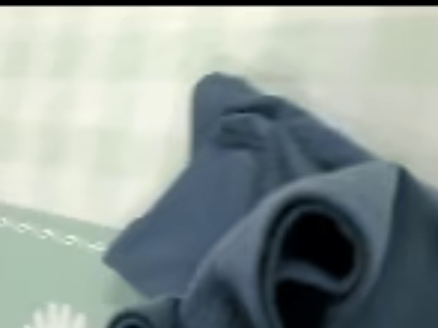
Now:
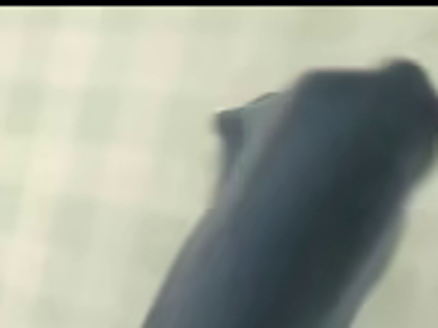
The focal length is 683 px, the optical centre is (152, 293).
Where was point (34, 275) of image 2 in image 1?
[167, 110]
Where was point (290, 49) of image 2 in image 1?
out of view
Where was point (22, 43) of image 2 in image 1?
out of view
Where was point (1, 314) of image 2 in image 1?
[132, 157]
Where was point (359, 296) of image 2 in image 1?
out of view
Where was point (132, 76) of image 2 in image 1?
out of view
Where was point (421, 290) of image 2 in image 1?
out of view
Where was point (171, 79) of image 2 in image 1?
out of view
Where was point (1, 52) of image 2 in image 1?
out of view
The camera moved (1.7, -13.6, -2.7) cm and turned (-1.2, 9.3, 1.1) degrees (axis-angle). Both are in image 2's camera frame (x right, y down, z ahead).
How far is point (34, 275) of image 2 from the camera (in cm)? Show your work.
In image 1: (167, 110)
Lens distortion: small
Corrected for the turn = (167, 110) rotated by (1.2, -9.3, -1.1) degrees = (52, 93)
Shift in y = 93 − 275 = -182 px
Pixels from centre = 93 − 293 = -200 px
Depth = (focal length × move down − pixels from centre × move ahead) / shift = (683 × (-13.6) − (-200) × (-2.7)) / (-182) = (-9288.8 − 540) / (-182) = -9828.8 / (-182) = 54.0 cm
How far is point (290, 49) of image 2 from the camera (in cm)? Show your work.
In image 1: out of view, so can't triangulate
Depth ≈ 41.8 cm
